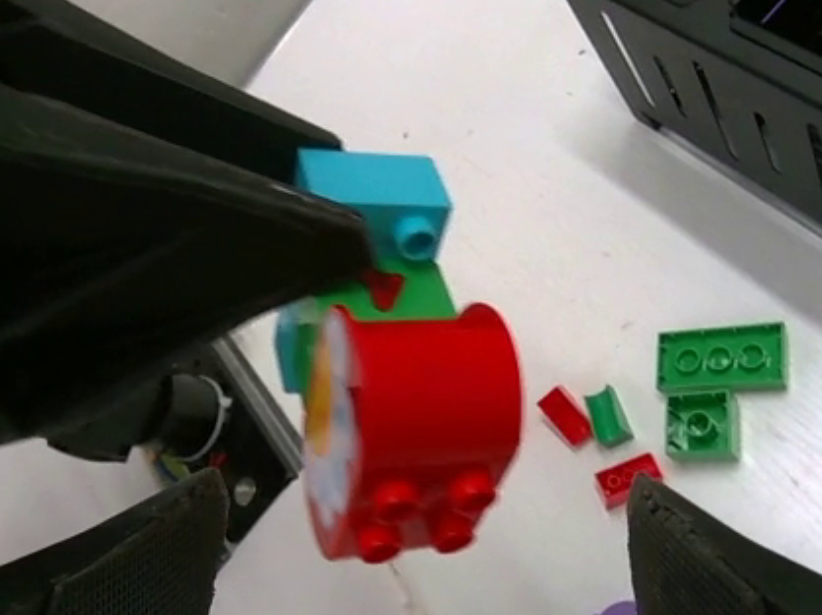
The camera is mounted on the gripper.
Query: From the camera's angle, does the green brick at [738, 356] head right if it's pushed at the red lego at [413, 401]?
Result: no
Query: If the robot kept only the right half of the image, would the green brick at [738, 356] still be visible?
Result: yes
